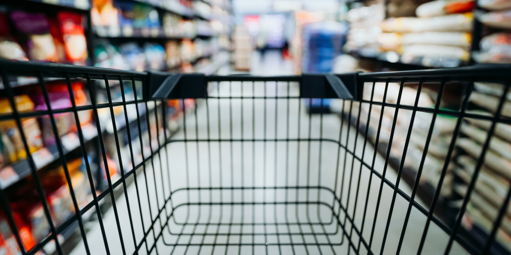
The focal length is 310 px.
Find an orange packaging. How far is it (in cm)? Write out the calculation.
Location: (73, 36)
Endpoints: (66, 11), (79, 63)
Size in the image = sqrt((79 - 66)^2 + (63 - 11)^2) = 54 px
Actual size ≈ 23.1 cm
Distance from the camera = focal length * actual size / size in the image = 310 * 23.1 / 54 = 132.6 cm
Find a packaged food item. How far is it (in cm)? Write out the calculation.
Location: (429, 24)
Endpoints: (379, 25), (471, 22)
Size in the image = sqrt((471 - 379)^2 + (25 - 22)^2) = 92 px
Actual size ≈ 45.0 cm
Distance from the camera = focal length * actual size / size in the image = 310 * 45.0 / 92 = 151.6 cm
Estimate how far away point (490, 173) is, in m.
1.185
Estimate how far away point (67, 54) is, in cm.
131.3
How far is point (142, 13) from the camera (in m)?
1.884
